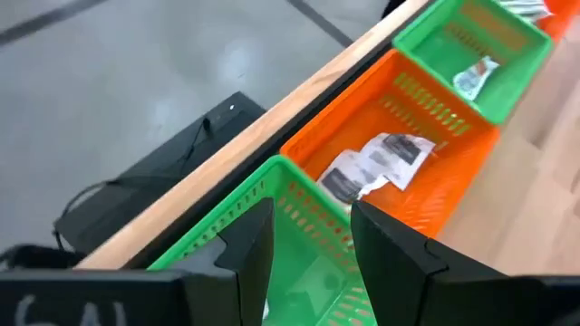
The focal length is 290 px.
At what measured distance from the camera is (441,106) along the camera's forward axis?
0.252 metres

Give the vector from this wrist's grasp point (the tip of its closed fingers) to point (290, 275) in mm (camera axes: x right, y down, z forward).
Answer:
(-11, 62, 105)

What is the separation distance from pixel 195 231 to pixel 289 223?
0.269 feet

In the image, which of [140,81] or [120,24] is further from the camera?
[120,24]

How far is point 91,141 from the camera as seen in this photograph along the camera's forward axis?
1085 millimetres

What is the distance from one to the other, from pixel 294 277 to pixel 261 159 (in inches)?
3.75

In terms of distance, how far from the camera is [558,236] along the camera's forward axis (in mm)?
273

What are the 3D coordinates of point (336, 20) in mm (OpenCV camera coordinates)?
(243, -785, 1579)

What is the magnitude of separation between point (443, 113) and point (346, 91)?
9.7 centimetres

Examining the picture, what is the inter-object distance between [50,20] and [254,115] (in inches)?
49.09

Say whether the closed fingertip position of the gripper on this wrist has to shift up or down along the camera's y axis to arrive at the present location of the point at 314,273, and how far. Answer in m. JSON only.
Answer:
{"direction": "down", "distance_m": 0.061}

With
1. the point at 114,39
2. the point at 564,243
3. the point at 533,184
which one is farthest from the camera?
the point at 114,39

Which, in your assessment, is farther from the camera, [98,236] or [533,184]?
[98,236]

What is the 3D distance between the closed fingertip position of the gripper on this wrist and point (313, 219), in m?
0.098

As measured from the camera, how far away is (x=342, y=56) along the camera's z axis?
0.307 m

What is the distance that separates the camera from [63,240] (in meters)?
0.515

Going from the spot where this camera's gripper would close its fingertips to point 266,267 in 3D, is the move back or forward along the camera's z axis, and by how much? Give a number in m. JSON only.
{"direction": "back", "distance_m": 0.022}

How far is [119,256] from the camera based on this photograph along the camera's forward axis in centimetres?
20.1

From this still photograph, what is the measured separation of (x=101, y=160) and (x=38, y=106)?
340mm

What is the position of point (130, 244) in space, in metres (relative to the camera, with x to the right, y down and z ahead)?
(-0.113, 0.055, 0.206)

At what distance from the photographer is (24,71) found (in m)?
1.152

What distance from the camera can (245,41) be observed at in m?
1.409

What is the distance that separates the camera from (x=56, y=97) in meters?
1.132

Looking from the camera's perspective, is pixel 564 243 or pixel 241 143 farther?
pixel 564 243

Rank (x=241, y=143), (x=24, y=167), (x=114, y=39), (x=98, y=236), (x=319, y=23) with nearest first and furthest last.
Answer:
(x=241, y=143), (x=98, y=236), (x=24, y=167), (x=114, y=39), (x=319, y=23)

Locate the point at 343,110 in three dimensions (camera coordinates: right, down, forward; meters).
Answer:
(0.042, -0.044, 0.240)

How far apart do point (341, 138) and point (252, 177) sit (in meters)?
0.114
